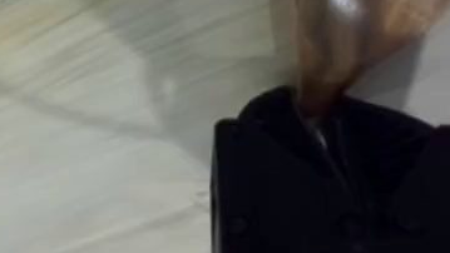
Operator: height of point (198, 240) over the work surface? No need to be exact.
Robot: It's 0 inches up.
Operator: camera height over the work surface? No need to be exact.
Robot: It's 7 inches up.
